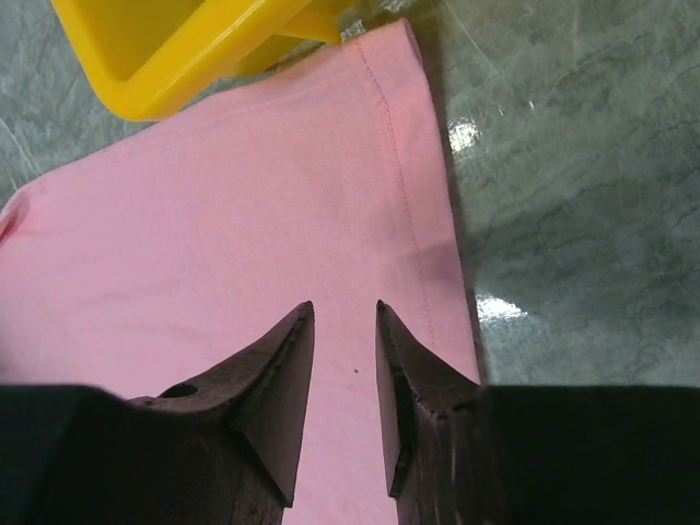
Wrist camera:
Q: Compute the depth of the spot at 100,132 in camera coordinates. Answer in cm.
A: ~24.7 cm
Q: Compute the depth of the spot at 148,144 in camera coordinates. Answer in cm.
A: ~22.9 cm
Q: Compute the depth of the spot at 306,313 in camera coordinates. Answer in cm.
A: ~13.4 cm
Q: Compute the depth of the spot at 166,30 in camera coordinates. Answer in cm.
A: ~14.5 cm
Q: Compute the depth of the spot at 510,501 in camera coordinates. Answer in cm.
A: ~2.9 cm
Q: Compute the depth of the spot at 207,150 in camera coordinates. Answer in cm.
A: ~20.8 cm
Q: Work out how far the spot at 645,127 is from the spot at 100,132. Answer in cm.
A: ~26.6 cm
